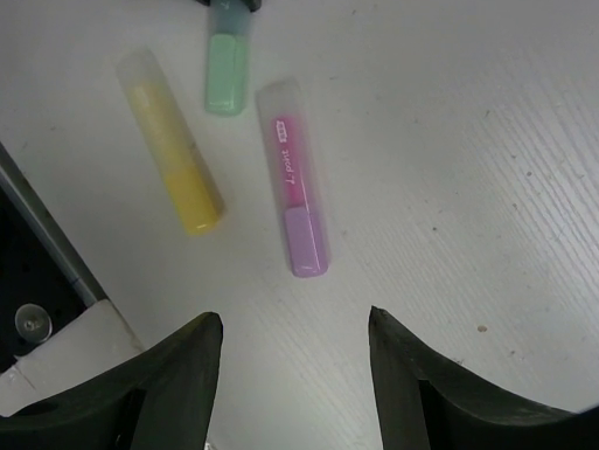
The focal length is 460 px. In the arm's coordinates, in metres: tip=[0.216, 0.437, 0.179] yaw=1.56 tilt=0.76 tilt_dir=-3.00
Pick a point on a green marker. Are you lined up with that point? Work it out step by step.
Green marker: at (231, 15)
Where the gripper would land, going straight down: (337, 262)
Error right in the picture ≈ -0.060 m
Error up in the picture ≈ 0.148 m
Picture right, in the arm's axes = (cos(yaw), sin(yaw)) = (cos(1.56), sin(1.56)) = (0.011, 1.000)
Picture up, in the arm's axes = (-sin(yaw), cos(yaw)) = (-1.000, 0.011)
Move = error right × picture right + error up × picture up = -0.060 × (0.011, 1.000) + 0.148 × (-1.000, 0.011) = (-0.149, -0.058) m
Goal = tip + move = (0.216, 0.437) + (-0.149, -0.058) = (0.067, 0.379) m
Distance to move = √((-0.149)² + (-0.058)²) = 0.160 m
Lined up (within 0.02 m)? 0.160 ≥ 0.02, so no
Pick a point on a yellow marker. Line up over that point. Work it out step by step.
Yellow marker: at (151, 99)
Where the gripper would land, going straight down: (337, 262)
Error right in the picture ≈ -0.120 m
Error up in the picture ≈ 0.107 m
Picture right, in the arm's axes = (cos(yaw), sin(yaw)) = (cos(1.56), sin(1.56)) = (0.011, 1.000)
Picture up, in the arm's axes = (-sin(yaw), cos(yaw)) = (-1.000, 0.011)
Move = error right × picture right + error up × picture up = -0.120 × (0.011, 1.000) + 0.107 × (-1.000, 0.011) = (-0.108, -0.119) m
Goal = tip + move = (0.216, 0.437) + (-0.108, -0.119) = (0.108, 0.318) m
Distance to move = √((-0.108)² + (-0.119)²) = 0.161 m
Lined up already (within 0.02 m)? 0.161 ≥ 0.02, so no
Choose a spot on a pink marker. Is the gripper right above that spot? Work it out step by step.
Pink marker: at (283, 124)
Where the gripper would land, going straight down: (337, 262)
Error right in the picture ≈ -0.031 m
Error up in the picture ≈ 0.085 m
Picture right, in the arm's axes = (cos(yaw), sin(yaw)) = (cos(1.56), sin(1.56)) = (0.011, 1.000)
Picture up, in the arm's axes = (-sin(yaw), cos(yaw)) = (-1.000, 0.011)
Move = error right × picture right + error up × picture up = -0.031 × (0.011, 1.000) + 0.085 × (-1.000, 0.011) = (-0.085, -0.030) m
Goal = tip + move = (0.216, 0.437) + (-0.085, -0.030) = (0.131, 0.407) m
Distance to move = √((-0.085)² + (-0.030)²) = 0.090 m
Lined up (within 0.02 m)? 0.090 ≥ 0.02, so no
